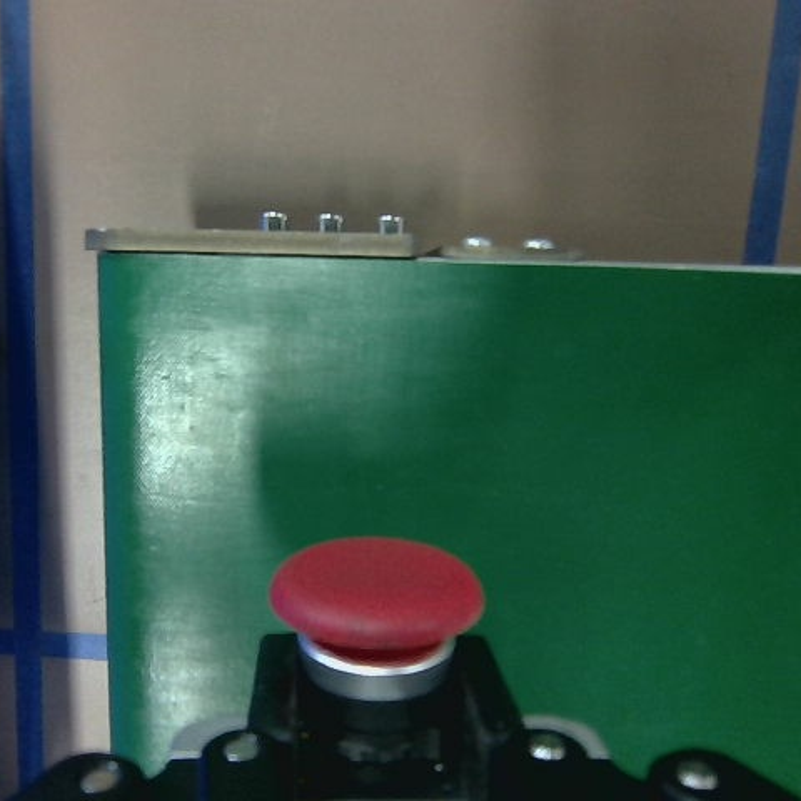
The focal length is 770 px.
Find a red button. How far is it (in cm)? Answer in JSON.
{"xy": [377, 599], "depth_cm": 13.2}
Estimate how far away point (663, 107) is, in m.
0.239
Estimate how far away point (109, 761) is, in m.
0.106
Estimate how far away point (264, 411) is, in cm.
19.4
